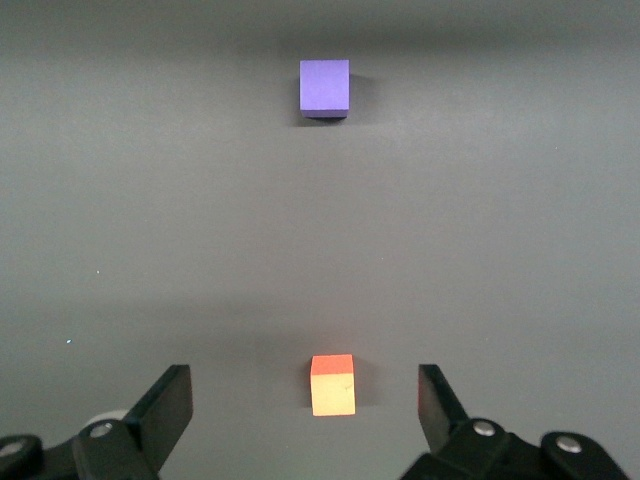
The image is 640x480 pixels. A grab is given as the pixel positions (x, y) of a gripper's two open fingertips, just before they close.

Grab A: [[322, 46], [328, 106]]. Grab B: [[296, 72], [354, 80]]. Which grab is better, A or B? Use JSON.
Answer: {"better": "B", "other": "finger_hits_object"}

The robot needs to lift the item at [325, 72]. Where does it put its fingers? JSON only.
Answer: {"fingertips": [[295, 92], [355, 91]]}

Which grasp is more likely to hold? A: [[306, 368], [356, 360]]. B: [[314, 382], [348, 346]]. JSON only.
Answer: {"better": "A", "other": "finger_hits_object"}

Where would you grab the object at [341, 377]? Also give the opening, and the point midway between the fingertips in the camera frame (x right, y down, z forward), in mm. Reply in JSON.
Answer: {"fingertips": [[305, 382], [359, 382]], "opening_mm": 80, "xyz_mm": [15, 209, 574]}

